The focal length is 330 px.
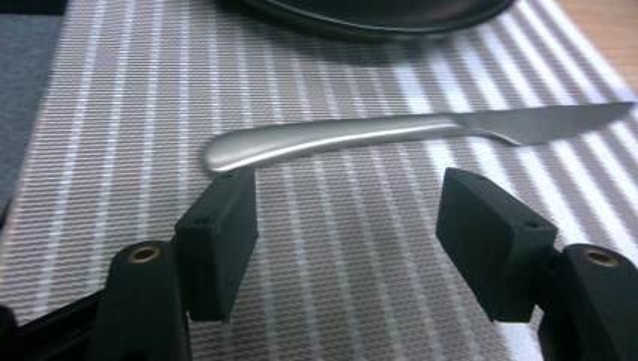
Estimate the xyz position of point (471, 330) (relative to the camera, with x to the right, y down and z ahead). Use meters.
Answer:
(0.052, 0.050, 0.110)

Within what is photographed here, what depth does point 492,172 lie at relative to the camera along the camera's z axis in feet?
0.477

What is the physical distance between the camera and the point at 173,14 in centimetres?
16.5

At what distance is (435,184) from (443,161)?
13 mm

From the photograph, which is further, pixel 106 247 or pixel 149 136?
pixel 149 136

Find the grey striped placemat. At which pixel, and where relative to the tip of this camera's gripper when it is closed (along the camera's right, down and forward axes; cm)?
[98, 128], offset (-9.5, -2.8, 1.2)

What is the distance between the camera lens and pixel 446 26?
5.75 inches

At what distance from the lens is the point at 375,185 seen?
0.132m

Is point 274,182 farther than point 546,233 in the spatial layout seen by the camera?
Yes

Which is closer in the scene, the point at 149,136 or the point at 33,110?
the point at 149,136

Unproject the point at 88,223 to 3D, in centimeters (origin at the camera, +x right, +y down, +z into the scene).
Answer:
(-7.7, 1.4, 10.8)

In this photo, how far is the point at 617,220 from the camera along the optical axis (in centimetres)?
14.3

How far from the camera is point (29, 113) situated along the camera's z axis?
0.759 metres

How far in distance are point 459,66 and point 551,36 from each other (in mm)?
85

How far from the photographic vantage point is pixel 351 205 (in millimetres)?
126

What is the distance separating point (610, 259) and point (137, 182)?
0.134m

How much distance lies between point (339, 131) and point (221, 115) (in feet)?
0.165

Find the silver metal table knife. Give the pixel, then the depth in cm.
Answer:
[407, 131], 14.9 cm

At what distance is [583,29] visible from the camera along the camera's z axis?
0.222 m
